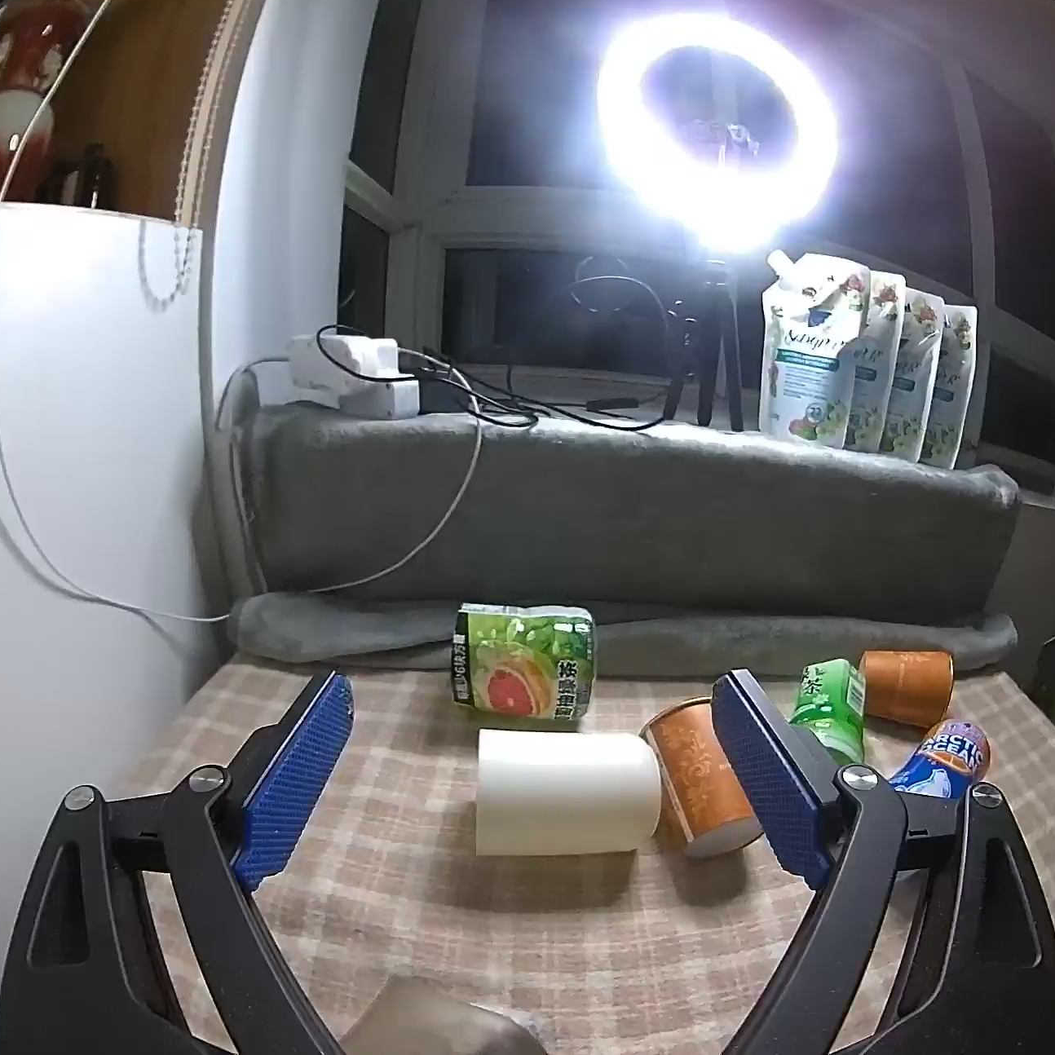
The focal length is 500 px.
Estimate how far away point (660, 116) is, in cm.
37.1
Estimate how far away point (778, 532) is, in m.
0.410
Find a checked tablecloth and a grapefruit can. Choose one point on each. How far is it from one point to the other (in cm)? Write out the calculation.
Checked tablecloth: at (460, 932), depth ≈ 19.6 cm
Grapefruit can: at (527, 667), depth ≈ 32.7 cm
Offset across the image ≈ 12.0 cm
Depth offset = 32.7 - 19.6 = 13.1 cm
Total distance = √(offset across the image² + depth offset²) = √(12.0² + 13.1²) = 17.8 cm
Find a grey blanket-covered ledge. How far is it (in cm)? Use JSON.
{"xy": [624, 501], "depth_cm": 41.0}
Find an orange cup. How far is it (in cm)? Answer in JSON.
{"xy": [700, 782], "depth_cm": 24.6}
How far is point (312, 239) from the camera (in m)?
0.528
